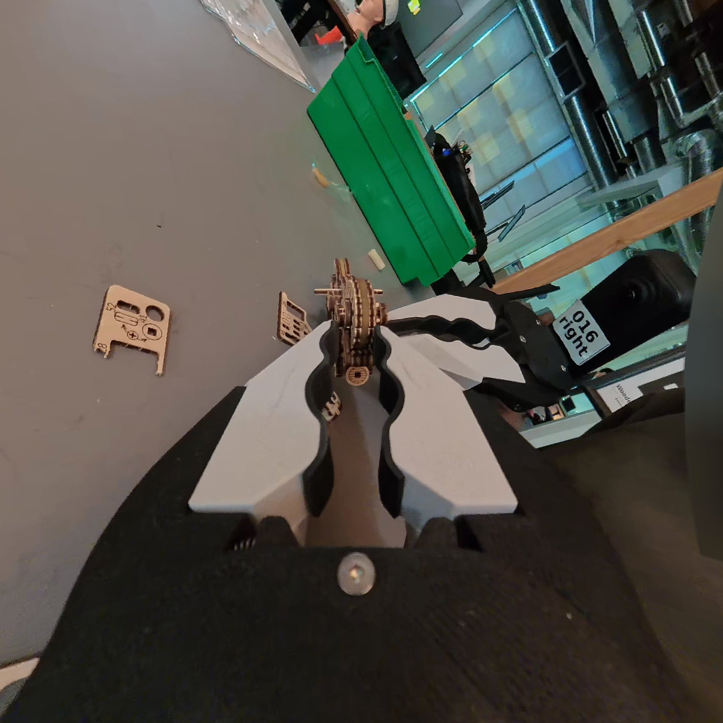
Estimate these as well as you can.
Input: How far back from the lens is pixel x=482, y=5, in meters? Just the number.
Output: 4.682
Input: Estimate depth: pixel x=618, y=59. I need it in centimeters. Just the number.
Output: 348.8
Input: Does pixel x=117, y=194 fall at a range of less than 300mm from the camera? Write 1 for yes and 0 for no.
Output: 1
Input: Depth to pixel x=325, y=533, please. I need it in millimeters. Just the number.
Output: 161
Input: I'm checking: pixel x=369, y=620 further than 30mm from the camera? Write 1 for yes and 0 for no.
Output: 1
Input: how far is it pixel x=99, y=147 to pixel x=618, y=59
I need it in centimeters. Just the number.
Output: 553.3
